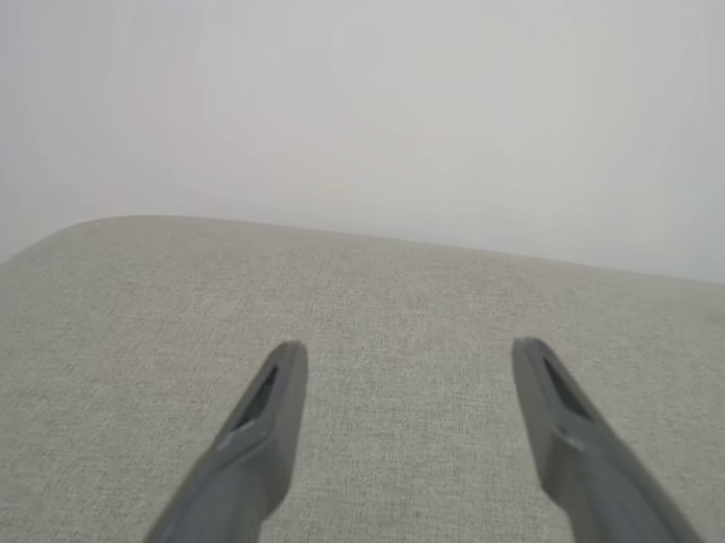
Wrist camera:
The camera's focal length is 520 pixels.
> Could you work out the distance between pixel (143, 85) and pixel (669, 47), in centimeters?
around 57.2 centimeters
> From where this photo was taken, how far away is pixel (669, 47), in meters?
around 0.515 meters
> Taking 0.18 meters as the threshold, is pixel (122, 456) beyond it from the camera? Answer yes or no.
yes
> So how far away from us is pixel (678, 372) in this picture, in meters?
around 0.315 meters
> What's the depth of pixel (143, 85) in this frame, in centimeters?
around 59.5 centimeters
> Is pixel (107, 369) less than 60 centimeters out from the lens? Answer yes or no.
yes
